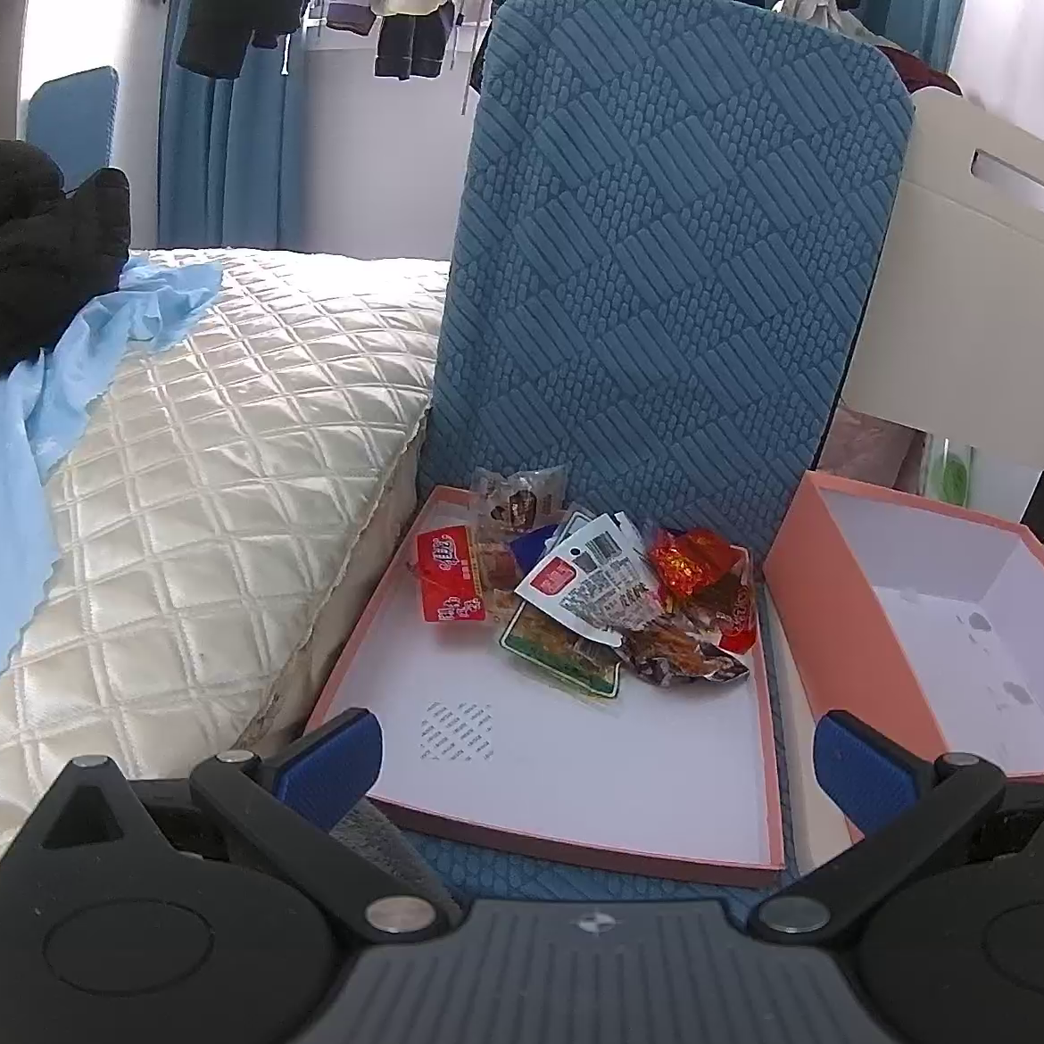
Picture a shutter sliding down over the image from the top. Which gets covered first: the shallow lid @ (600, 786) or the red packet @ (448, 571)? the red packet
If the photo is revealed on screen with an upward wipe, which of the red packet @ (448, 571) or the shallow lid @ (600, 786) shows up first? the shallow lid
